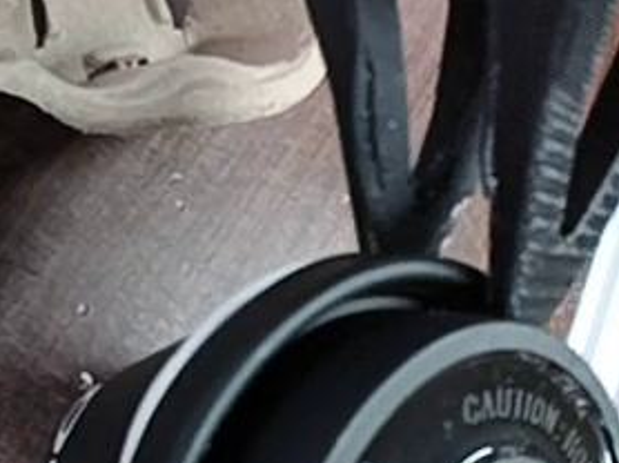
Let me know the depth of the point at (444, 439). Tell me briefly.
The range from the camera to the point at (444, 439) is 8.9 centimeters.
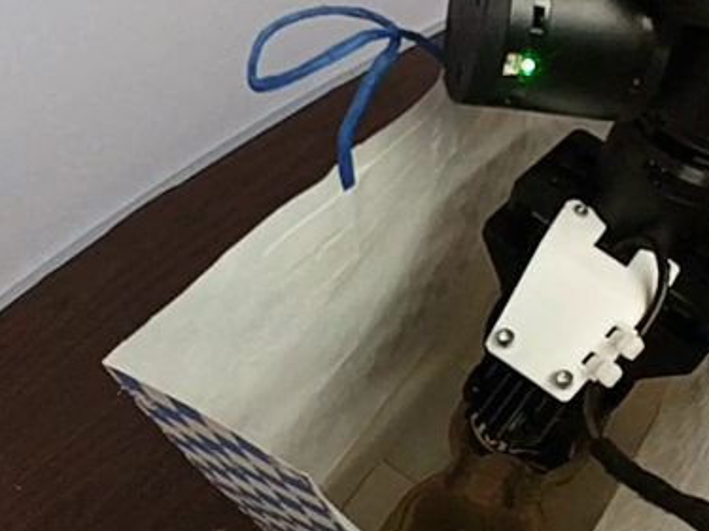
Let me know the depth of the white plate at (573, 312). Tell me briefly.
The range from the camera to the white plate at (573, 312) is 21.5 centimeters.
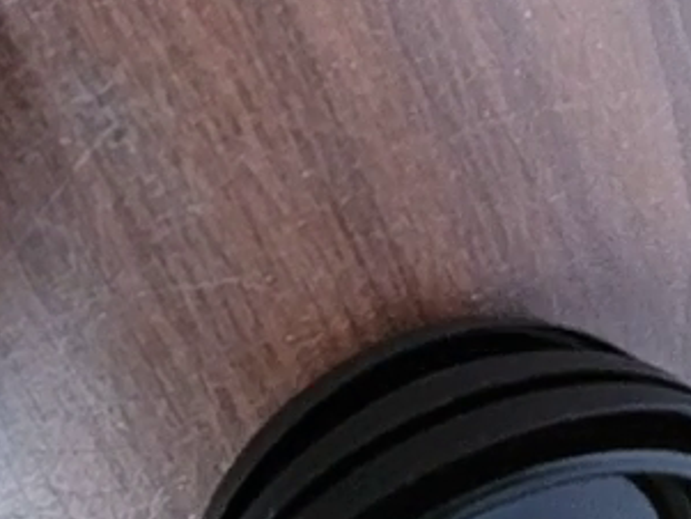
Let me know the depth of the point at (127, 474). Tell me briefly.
The range from the camera to the point at (127, 474) is 12.2 centimeters.
